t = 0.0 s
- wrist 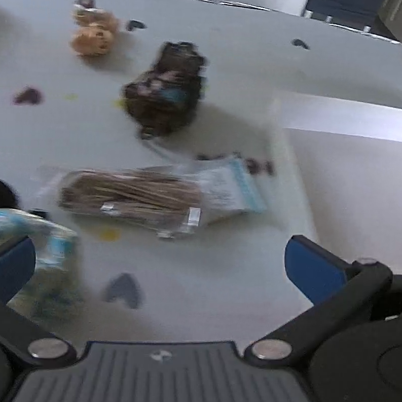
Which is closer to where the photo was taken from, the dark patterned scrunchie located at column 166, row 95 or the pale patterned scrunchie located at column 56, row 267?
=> The pale patterned scrunchie
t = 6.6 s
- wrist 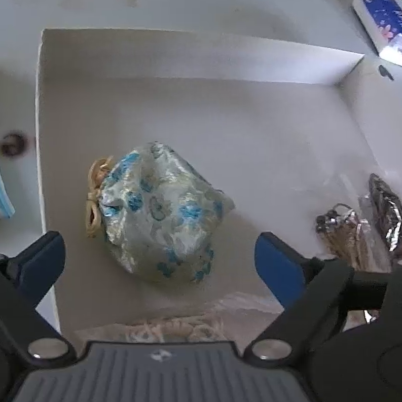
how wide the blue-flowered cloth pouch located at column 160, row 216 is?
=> About 0.092 metres
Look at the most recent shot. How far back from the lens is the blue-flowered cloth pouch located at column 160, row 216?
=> About 0.192 metres
